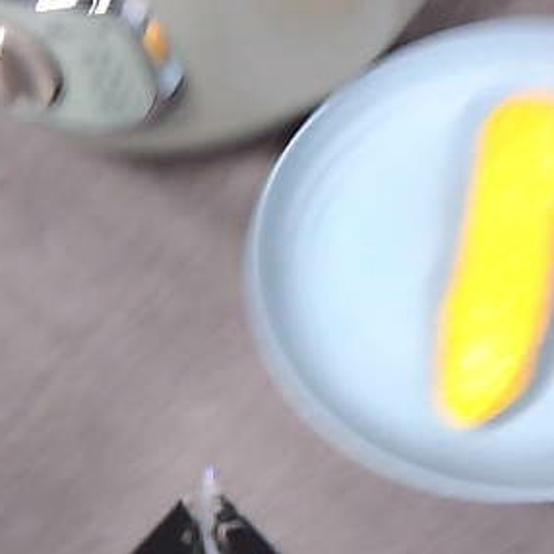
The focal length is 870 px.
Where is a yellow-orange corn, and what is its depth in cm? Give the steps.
Pixel: (510, 254)
Endpoints: (472, 426), (544, 95)
Size in pixels = sqrt((544 - 472)^2 + (426 - 95)^2) = 339 px
Physical size ≈ 13.1 cm
Distance = focal length * physical size / size in pixels = 870 * 13.1 / 339 = 33.6 cm
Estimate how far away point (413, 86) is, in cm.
38.3
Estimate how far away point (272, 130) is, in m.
0.409
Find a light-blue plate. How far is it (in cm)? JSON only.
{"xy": [345, 239], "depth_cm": 37.4}
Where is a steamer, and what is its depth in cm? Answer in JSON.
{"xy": [171, 6], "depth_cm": 31.2}
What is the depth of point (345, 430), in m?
0.327
